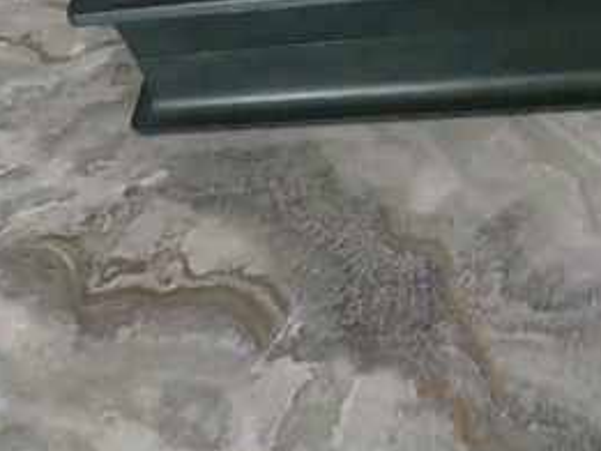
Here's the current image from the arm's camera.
the surface at (514, 63) depth estimate: 21 cm
further back: the surface at (526, 201) or the surface at (79, 166): the surface at (79, 166)
the surface at (579, 102) distance from viewpoint: 21 cm
true distance the surface at (526, 201) to the surface at (512, 371): 4 cm
